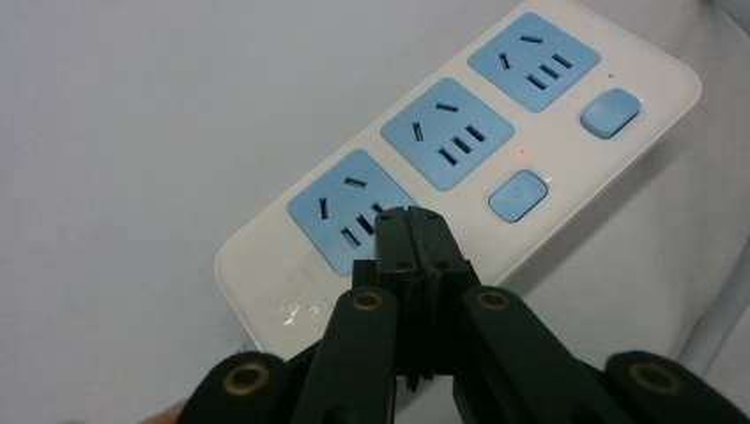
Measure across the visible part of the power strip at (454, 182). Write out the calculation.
True span: about 7.1 cm
Edges: (392, 106), (521, 265)
Span in the image = sqrt((521 - 392)^2 + (265 - 106)^2) = 205 px
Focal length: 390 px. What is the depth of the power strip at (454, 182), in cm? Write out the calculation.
Depth = focal length * true span / span in the image = 390 * 7.1 / 205 = 13.5 cm
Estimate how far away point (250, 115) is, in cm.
18.9
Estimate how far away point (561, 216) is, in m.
0.12
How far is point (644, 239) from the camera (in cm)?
13.9
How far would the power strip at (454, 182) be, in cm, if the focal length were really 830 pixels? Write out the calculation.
Depth = focal length * true span / span in the image = 830 * 7.1 / 205 = 28.7 cm
